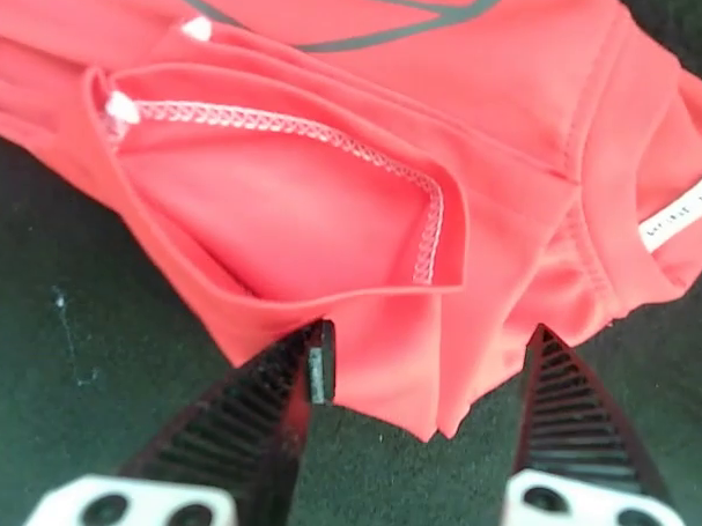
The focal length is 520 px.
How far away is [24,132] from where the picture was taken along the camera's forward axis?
14.3 centimetres

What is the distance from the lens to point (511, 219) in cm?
14.0

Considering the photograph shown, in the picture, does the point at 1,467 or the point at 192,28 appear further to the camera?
the point at 1,467

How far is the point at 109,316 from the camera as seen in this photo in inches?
7.28

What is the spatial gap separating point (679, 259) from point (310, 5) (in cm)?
12.1

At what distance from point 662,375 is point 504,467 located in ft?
0.226

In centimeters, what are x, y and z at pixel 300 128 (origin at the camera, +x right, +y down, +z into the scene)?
(-1.3, -3.5, 13.7)

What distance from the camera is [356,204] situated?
0.464 feet

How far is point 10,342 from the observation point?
19.2 centimetres

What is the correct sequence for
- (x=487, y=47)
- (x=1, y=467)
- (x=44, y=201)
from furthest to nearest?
1. (x=1, y=467)
2. (x=44, y=201)
3. (x=487, y=47)

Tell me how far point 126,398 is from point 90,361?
0.020 m

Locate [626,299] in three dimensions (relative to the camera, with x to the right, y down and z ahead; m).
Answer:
(0.079, 0.011, 0.147)

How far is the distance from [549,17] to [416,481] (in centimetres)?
17.5

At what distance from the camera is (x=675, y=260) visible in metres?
0.144

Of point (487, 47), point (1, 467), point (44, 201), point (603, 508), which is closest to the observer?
point (603, 508)

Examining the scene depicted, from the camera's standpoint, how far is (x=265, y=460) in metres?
0.086

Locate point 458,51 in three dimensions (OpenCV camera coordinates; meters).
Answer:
(0.027, -0.053, 0.129)

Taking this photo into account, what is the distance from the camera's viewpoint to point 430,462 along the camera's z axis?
0.685 ft

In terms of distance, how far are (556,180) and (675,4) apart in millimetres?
55

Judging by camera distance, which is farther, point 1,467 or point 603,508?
point 1,467

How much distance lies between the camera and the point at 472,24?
0.418 feet

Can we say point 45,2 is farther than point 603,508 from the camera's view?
Yes

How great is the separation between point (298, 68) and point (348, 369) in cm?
8.1
